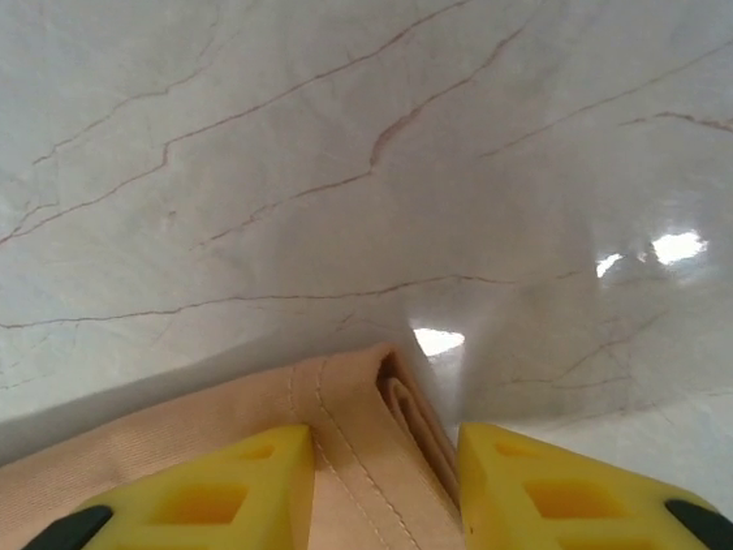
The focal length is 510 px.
Query: How far would my fingertips travel in a straight line to get to the folded hem @ (x=356, y=425)?
Result: 0.3 in
